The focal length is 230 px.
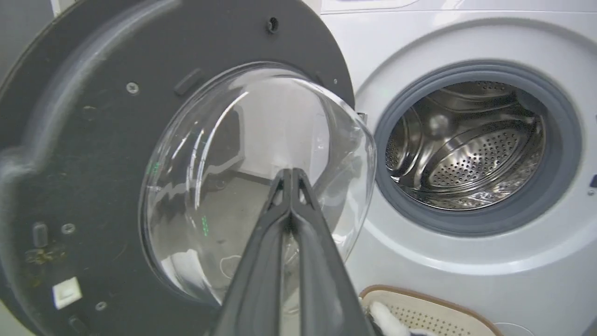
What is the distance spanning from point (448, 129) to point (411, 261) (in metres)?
0.43

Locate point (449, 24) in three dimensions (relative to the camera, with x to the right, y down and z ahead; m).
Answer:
(0.247, -0.223, 0.355)

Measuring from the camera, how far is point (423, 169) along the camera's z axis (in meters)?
0.77

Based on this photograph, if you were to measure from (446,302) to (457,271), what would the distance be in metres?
0.09

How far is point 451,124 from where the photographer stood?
2.248 ft

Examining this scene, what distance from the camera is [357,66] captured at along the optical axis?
42.6cm

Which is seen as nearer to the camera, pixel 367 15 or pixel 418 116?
pixel 367 15

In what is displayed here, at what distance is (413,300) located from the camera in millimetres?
521

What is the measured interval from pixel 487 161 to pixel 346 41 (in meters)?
0.56

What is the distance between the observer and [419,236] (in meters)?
0.50

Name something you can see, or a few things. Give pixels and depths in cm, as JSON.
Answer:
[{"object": "steel drum", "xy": [470, 153], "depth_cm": 67.3}]

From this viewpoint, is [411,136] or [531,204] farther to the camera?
[411,136]

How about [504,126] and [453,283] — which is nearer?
[453,283]

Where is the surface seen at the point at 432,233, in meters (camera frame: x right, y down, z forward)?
(0.295, 0.153, 0.489)

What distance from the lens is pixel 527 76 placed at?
0.34 m

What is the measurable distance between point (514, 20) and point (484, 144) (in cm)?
42.3

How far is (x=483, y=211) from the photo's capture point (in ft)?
1.49

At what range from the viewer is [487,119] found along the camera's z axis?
0.63m
